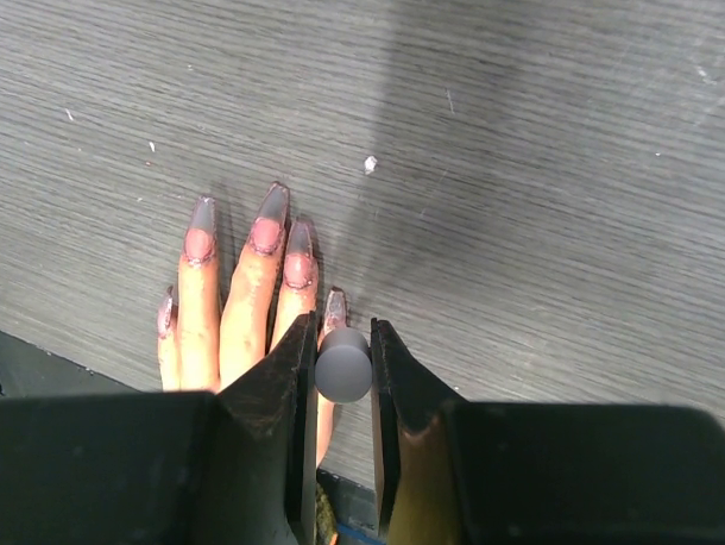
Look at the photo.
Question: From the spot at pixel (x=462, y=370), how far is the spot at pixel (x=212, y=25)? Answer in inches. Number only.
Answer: 5.5

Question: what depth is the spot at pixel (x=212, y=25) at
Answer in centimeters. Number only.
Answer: 12.7

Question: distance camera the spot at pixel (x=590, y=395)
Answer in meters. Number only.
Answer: 0.162

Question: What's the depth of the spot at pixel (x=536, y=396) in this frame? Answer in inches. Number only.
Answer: 6.7

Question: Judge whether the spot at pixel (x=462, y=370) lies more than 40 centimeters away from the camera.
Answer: Nope.

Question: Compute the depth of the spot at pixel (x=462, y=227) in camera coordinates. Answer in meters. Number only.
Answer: 0.139

